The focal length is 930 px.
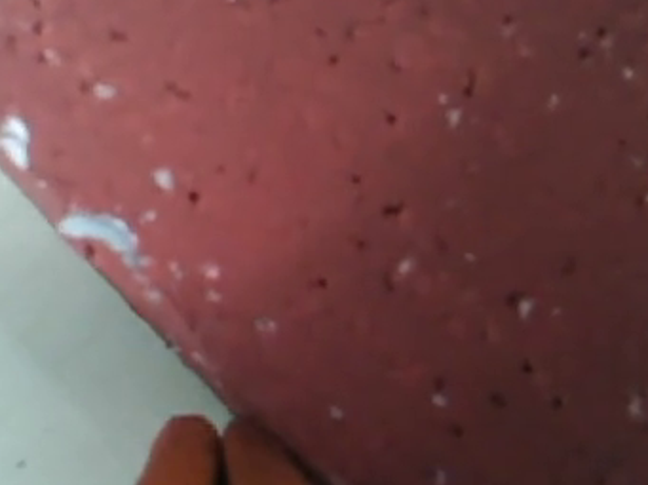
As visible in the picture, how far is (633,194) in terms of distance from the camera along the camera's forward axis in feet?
0.357

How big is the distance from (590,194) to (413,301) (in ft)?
0.075

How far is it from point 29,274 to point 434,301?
0.237 ft

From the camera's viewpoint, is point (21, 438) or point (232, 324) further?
point (21, 438)

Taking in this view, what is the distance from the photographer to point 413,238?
0.342ft

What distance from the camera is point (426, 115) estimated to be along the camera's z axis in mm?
105

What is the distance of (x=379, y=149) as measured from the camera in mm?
104

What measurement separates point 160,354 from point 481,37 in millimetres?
74

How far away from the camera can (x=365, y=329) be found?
0.337 feet

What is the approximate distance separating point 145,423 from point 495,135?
7.6 cm

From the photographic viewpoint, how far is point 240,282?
0.101 meters

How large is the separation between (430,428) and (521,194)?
27mm

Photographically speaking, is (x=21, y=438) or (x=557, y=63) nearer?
(x=557, y=63)

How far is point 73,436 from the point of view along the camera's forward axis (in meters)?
0.147

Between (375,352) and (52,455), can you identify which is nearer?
(375,352)

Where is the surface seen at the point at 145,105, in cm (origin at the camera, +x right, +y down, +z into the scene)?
(-1.9, -1.5, 10.0)

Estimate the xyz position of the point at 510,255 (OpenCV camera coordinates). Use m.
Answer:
(0.020, 0.001, 0.106)

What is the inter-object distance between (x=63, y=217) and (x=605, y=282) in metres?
0.060

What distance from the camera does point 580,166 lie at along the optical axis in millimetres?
108

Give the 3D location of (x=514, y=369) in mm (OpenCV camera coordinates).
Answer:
(20, 14, 105)

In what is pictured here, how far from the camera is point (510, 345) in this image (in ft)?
0.345
